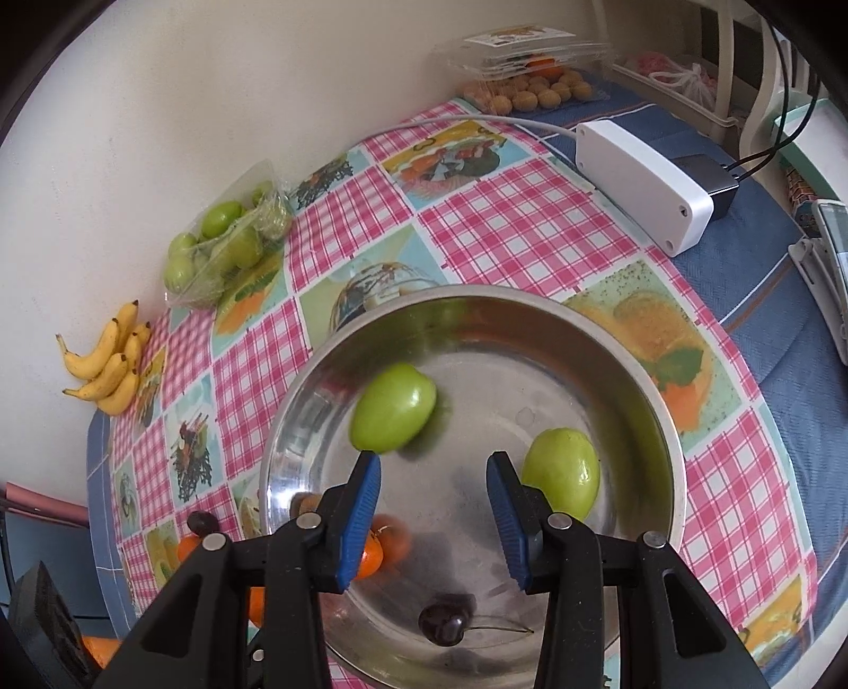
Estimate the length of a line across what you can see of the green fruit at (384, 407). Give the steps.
Actual size ≈ 3.7 cm
Endpoints: (363, 392), (418, 432)
Size in pixels = √((418 − 363)² + (432 − 392)²) = 68 px
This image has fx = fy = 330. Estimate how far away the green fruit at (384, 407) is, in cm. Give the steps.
Depth = focal length × actual size ÷ size in pixels = 330 × 3.7 ÷ 68 = 18.0 cm
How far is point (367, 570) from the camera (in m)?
0.15
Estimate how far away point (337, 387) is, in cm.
20.0
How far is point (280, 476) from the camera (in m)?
0.18
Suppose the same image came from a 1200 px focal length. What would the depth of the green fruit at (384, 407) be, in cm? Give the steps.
Depth = focal length × actual size ÷ size in pixels = 1200 × 3.7 ÷ 68 = 65.3 cm
